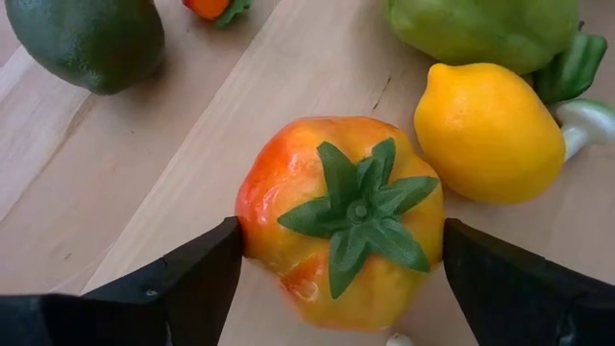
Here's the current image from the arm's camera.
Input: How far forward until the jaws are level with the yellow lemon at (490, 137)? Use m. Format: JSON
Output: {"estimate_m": 0.025}
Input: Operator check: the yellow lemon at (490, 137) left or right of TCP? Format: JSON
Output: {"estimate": "right"}
